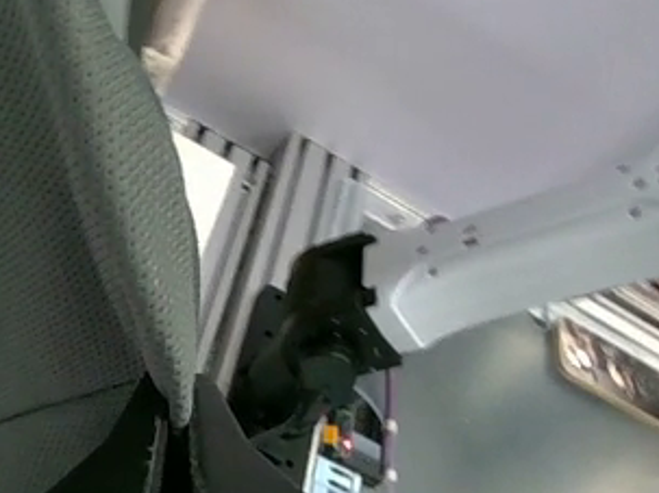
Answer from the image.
Quick one: depth of the spot at (262, 302), in mm? Roughly is fine. Answer in JSON.
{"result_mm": 675}
Could you check which is nearer to the camera, the spot at (107, 357) or the spot at (516, 381)? Answer in JSON.
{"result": "spot at (107, 357)"}
The spot at (75, 122) or the spot at (433, 5): which one is farther away from the camera? Answer in JSON.
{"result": "spot at (433, 5)"}
Let me check the distance from the spot at (433, 5) to the spot at (262, 302). Give it in mm. Roughly is fine. Answer in JSON.
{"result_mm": 294}
At what distance from the camera does the spot at (249, 107) appear, in mm? Roughly is fine. Answer in JSON.
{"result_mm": 833}
How far do you reckon the spot at (75, 122) is from the spot at (107, 357), in mm? Roughly is fine. Answer in JSON.
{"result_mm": 42}
Where along the depth axis is the spot at (633, 68), counting from the camera, in mm? Roughly is fine. Answer in JSON.
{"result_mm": 773}
